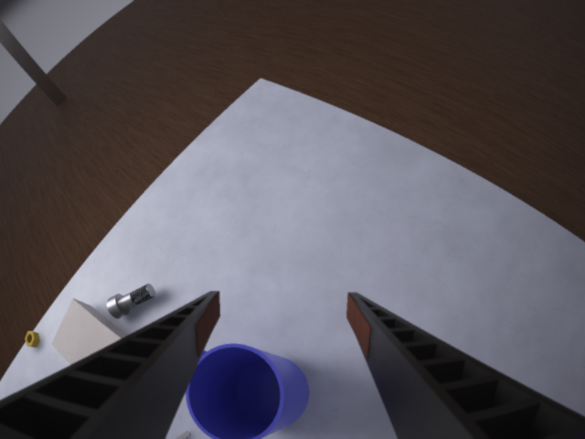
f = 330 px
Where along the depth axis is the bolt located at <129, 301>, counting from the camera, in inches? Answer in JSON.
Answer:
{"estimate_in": 15.3}
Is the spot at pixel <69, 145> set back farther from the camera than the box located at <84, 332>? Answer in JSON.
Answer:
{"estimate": true}
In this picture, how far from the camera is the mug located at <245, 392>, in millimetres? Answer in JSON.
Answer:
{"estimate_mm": 328}
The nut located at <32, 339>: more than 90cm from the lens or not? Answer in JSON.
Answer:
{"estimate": false}
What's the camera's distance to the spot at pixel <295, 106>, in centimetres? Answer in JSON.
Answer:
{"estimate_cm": 51.5}
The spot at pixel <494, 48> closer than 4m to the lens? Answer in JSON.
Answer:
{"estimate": true}
